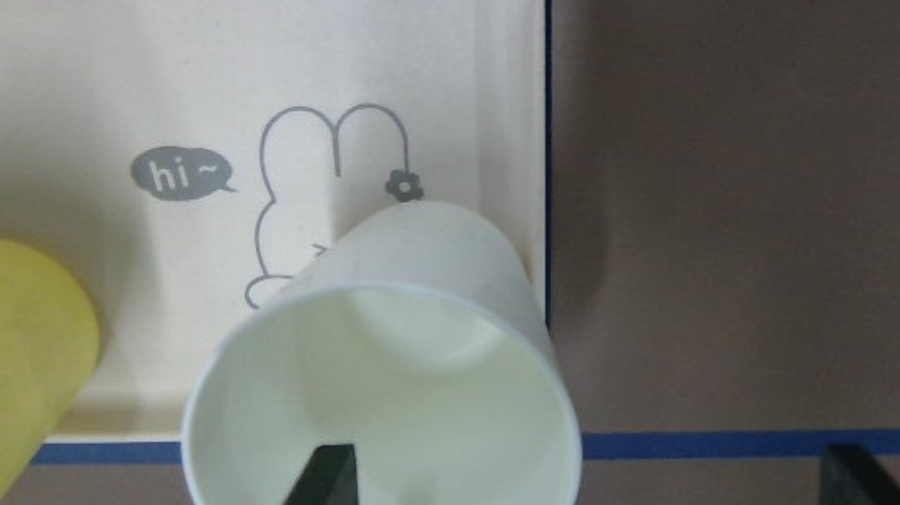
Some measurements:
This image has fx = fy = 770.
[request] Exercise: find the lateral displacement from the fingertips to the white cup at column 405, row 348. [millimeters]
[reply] 53 millimeters left or so.
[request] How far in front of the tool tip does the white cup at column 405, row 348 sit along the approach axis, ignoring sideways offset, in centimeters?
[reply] Roughly 7.7 centimeters.
